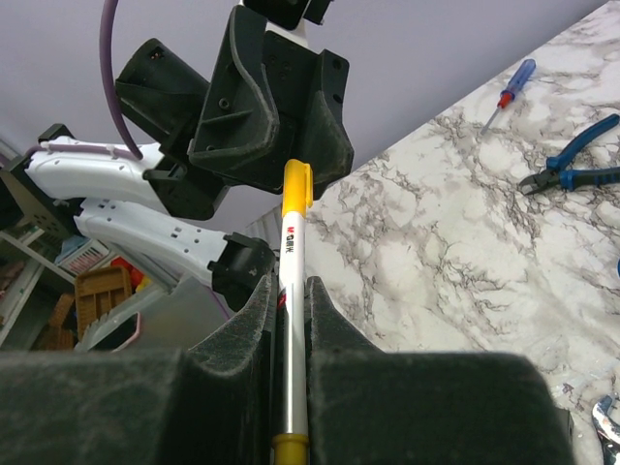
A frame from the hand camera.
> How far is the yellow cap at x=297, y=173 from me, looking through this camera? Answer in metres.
~0.185m
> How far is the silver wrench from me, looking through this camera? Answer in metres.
~0.296m
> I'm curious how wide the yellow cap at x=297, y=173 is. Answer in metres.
~0.013m
